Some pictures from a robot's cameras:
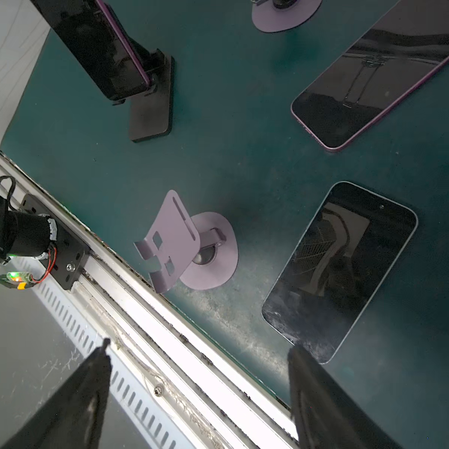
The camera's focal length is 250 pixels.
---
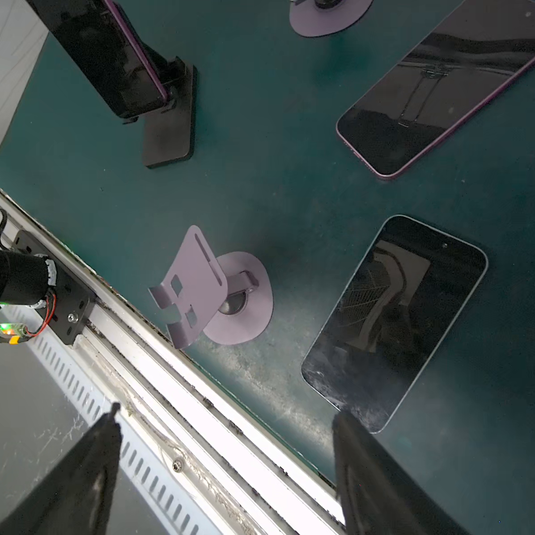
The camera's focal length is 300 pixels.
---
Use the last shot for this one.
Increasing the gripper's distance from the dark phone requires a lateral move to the right.
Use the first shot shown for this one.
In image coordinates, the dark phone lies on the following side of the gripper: left.
